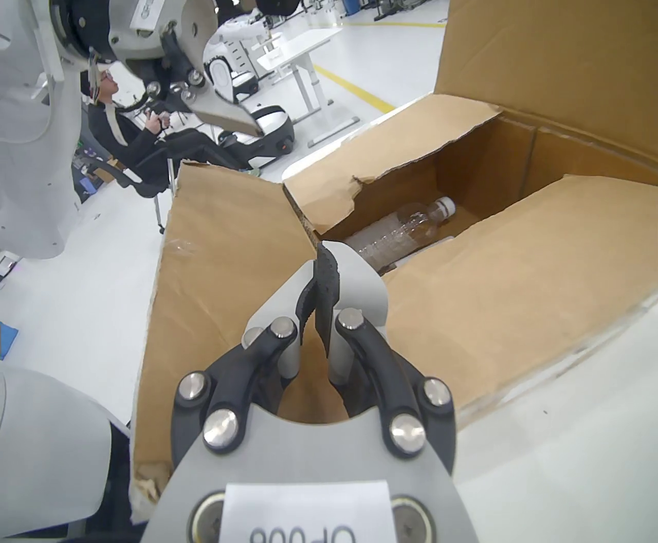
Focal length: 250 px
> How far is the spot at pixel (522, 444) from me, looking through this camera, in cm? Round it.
20 centimeters
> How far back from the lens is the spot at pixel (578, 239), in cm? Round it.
14 centimeters
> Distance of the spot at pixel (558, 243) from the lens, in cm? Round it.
14 centimeters
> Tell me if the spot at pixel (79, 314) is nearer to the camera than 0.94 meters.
no
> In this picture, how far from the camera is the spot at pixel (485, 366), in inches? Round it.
5 inches
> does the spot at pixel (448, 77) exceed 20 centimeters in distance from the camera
yes
